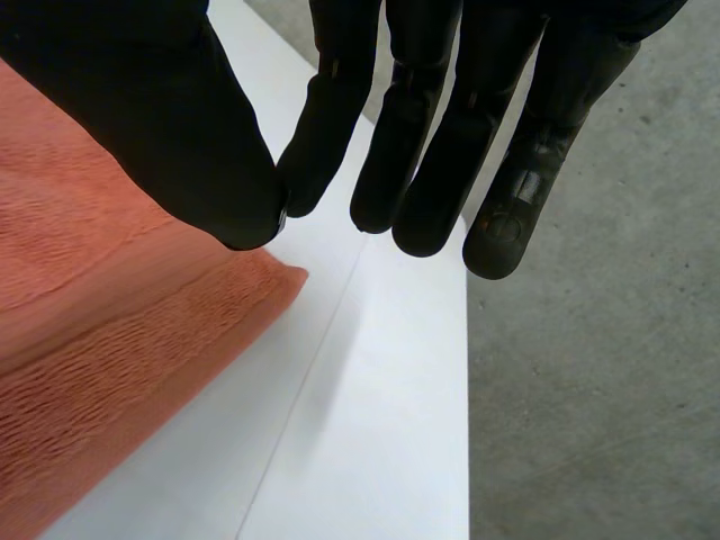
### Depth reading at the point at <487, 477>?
About 37.3 inches.

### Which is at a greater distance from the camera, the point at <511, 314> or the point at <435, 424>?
The point at <511, 314>.

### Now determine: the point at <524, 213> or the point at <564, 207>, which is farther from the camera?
The point at <564, 207>.

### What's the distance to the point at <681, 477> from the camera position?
About 32.3 inches.

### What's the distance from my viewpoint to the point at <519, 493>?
About 37.4 inches.

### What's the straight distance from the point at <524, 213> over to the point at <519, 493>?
About 40.4 inches.

